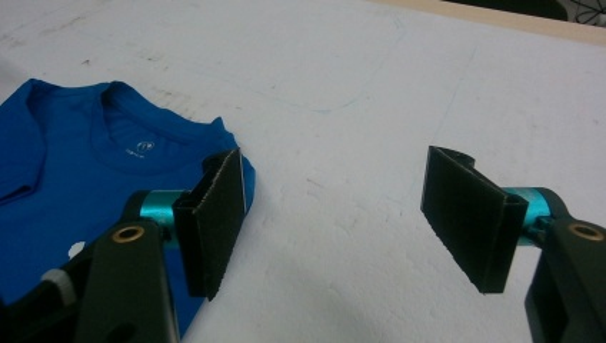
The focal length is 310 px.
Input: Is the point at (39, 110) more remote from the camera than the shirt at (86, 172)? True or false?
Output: true
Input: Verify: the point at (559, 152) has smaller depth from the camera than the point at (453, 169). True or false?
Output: false
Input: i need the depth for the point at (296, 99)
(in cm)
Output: 27.3 cm
